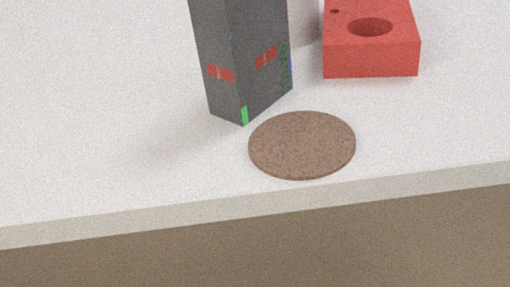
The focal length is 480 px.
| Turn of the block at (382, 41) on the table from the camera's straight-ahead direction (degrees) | 12° |
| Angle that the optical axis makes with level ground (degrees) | 37° |
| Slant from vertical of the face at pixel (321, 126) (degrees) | 90° |
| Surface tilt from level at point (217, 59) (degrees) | 90° |
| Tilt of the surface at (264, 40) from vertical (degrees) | 0° |
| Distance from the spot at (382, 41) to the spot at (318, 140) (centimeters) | 13.5 centimeters |
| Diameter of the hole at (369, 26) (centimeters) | 4.8 centimeters |
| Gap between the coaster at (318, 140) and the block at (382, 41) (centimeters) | 6.5 centimeters |
